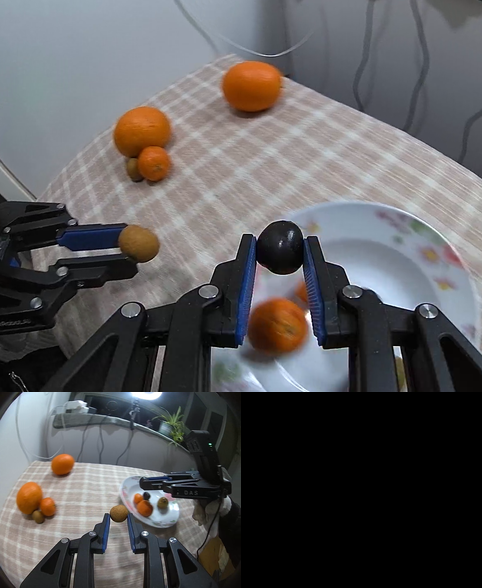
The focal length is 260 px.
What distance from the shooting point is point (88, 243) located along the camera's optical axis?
15.7 cm

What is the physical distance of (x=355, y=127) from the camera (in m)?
0.255

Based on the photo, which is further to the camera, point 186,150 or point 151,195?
point 186,150

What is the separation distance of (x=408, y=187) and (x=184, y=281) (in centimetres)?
21.5

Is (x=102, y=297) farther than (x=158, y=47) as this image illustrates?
No

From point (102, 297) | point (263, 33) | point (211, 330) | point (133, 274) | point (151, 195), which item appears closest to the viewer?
point (211, 330)

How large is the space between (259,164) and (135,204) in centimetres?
14.2

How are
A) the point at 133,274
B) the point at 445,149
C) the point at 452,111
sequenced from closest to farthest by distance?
the point at 133,274, the point at 452,111, the point at 445,149

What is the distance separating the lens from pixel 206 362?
5.8 cm

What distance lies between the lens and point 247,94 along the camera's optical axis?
27.8 cm

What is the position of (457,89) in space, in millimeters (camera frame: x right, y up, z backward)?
(329, 163, -262)

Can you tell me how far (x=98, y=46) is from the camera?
29.7 centimetres

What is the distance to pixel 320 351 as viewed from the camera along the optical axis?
5.65 inches

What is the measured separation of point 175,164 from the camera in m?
0.289

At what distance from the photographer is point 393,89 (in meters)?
0.373

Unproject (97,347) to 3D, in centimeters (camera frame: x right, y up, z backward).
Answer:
(-4.2, -4.3, -5.5)

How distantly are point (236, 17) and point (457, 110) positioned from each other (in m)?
0.436

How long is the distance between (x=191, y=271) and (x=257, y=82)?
210mm

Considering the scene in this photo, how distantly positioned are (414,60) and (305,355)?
43.0 cm

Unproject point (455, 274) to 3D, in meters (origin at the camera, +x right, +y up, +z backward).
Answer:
(0.139, -0.057, -0.119)

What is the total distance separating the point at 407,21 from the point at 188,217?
1.353 ft

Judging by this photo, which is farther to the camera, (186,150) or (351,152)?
(186,150)

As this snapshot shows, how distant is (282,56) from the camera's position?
0.528 m
